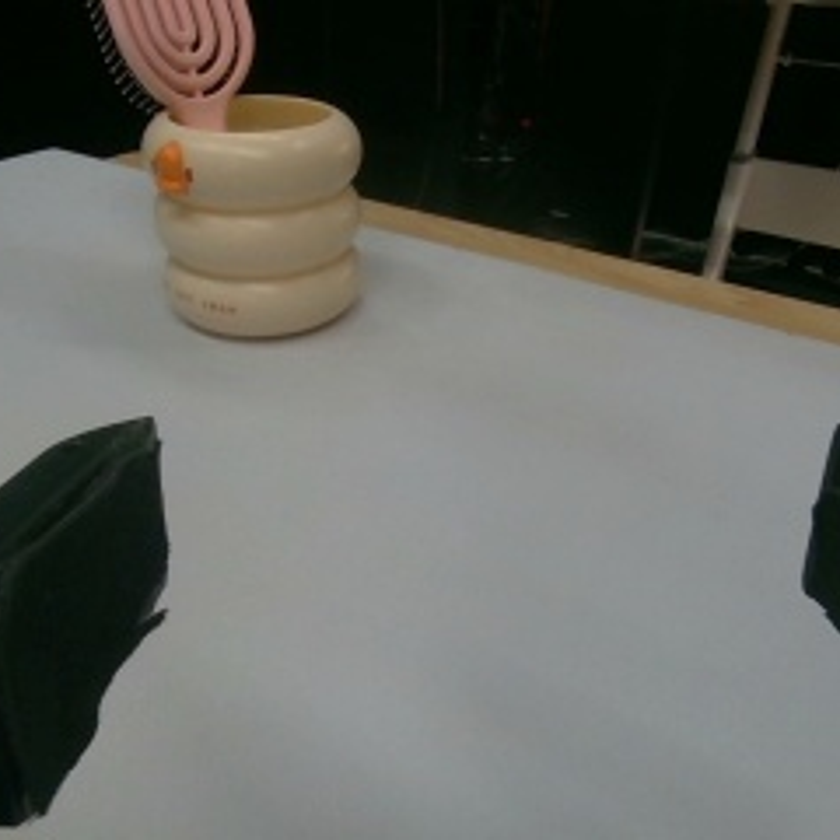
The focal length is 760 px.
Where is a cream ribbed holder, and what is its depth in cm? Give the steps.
Position in the image: (257, 201)
Edge pixels: (155, 215), (358, 215)
Size in the image = 358 - 155 = 203 px
Physical size ≈ 9.5 cm
Depth = focal length * physical size / size in the image = 760 * 9.5 / 203 = 35.6 cm
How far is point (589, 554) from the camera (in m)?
0.257
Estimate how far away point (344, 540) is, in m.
0.259
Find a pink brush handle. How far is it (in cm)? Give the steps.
Position in the image: (183, 40)
Edge pixels: (127, 64), (250, 64)
Size in the image = 250 - 127 = 123 px
Physical size ≈ 5.4 cm
Depth = focal length * physical size / size in the image = 760 * 5.4 / 123 = 33.4 cm
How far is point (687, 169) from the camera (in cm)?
183.8
